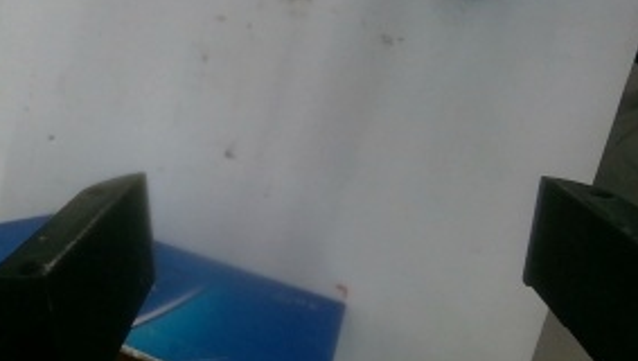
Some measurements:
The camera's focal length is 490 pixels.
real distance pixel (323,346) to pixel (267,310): 2 inches
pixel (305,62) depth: 14 inches
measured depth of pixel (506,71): 14 inches
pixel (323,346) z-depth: 11 inches
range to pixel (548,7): 13 inches
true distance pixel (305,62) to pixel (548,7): 7 inches
